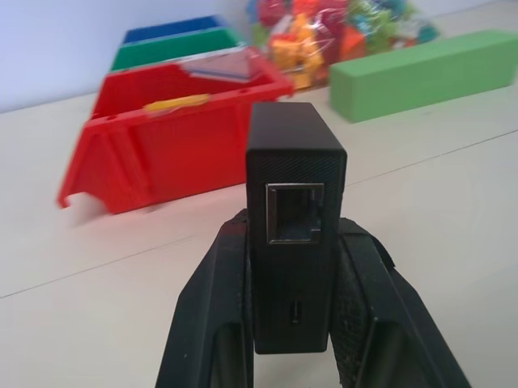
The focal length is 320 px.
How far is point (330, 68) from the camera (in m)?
0.363
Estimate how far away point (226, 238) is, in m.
0.074
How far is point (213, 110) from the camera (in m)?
0.244
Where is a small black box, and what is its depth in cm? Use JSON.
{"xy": [295, 157], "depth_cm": 6.4}
